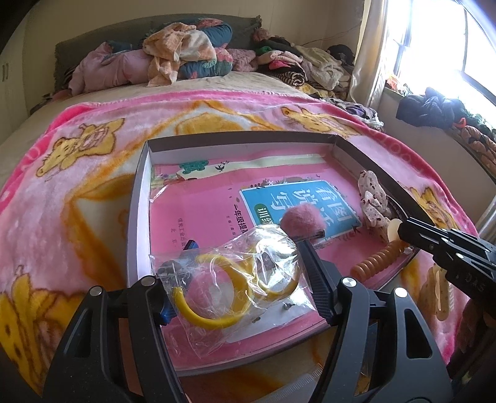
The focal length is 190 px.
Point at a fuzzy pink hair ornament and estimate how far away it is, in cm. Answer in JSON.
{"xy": [302, 221], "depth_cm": 14.1}
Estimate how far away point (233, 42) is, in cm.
138.1
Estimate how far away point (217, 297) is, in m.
0.079
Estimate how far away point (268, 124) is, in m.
0.391
